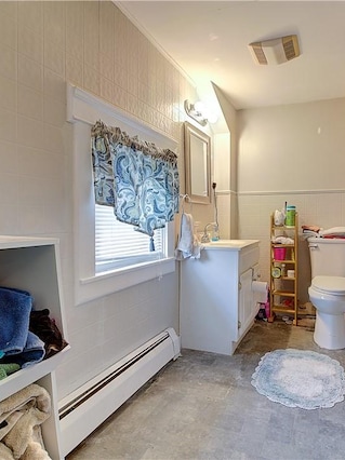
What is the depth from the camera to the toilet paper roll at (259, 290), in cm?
268.7
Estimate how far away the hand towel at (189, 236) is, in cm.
231.4
